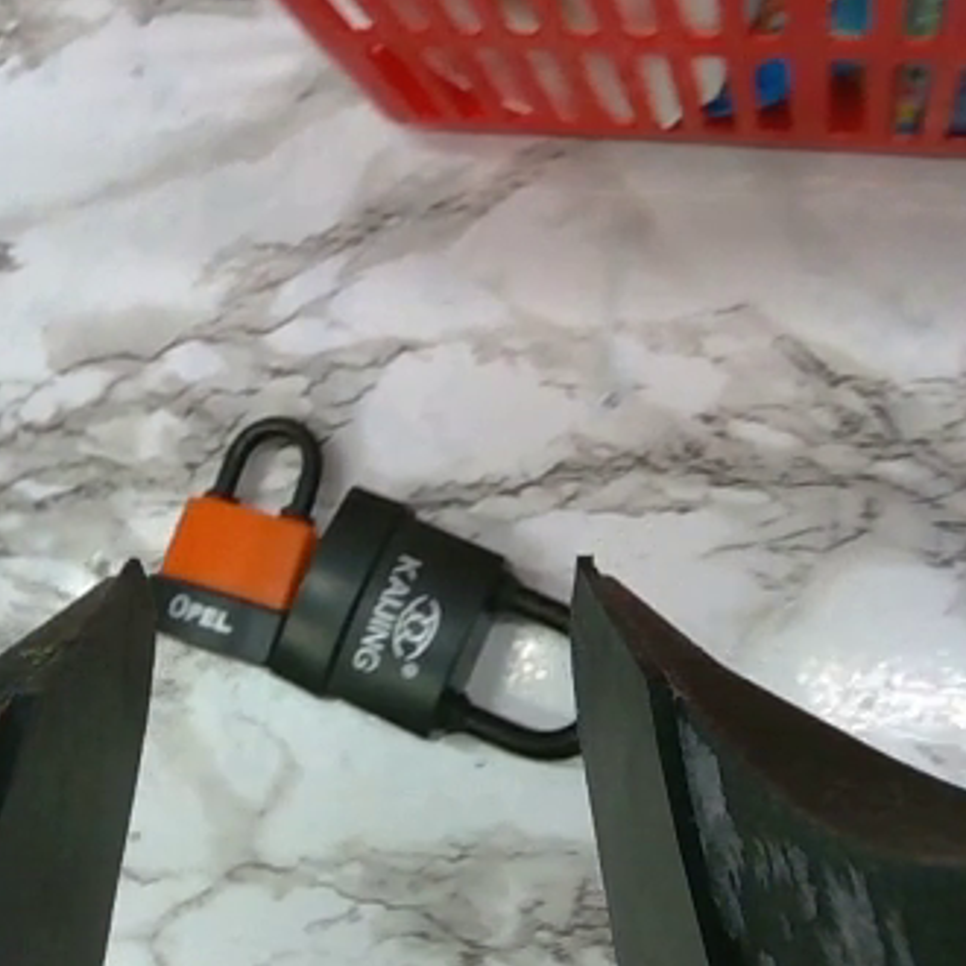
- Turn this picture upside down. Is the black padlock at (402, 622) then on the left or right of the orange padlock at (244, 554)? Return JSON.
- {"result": "left"}
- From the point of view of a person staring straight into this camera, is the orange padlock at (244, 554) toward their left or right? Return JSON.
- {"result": "right"}
